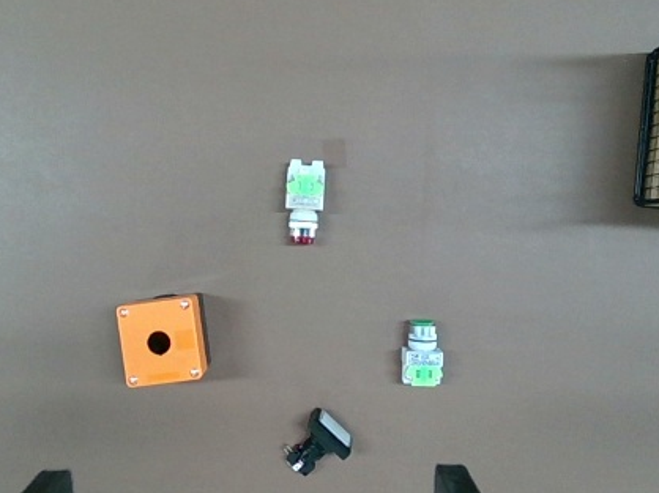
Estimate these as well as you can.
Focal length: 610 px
Advance the TCP 50cm along its approach direction: would it remain short of the orange box at (x=163, y=331)? True or false?
false
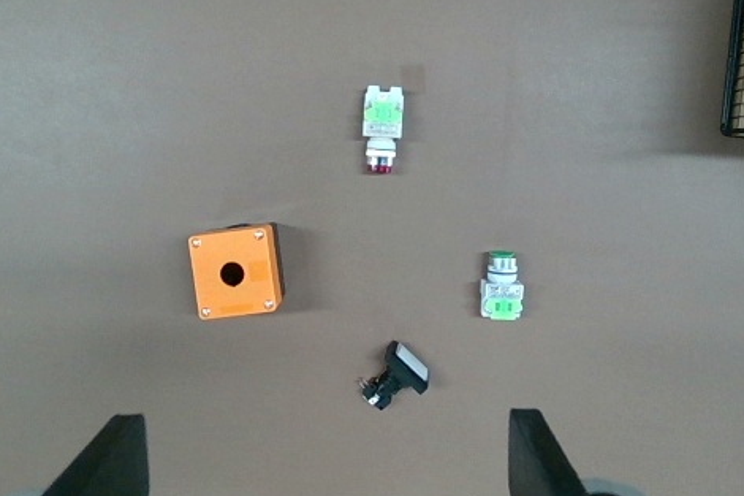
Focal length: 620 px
Advance the TCP 19cm along its approach direction: would it remain short of the orange box at (x=236, y=259)? True or false?
true
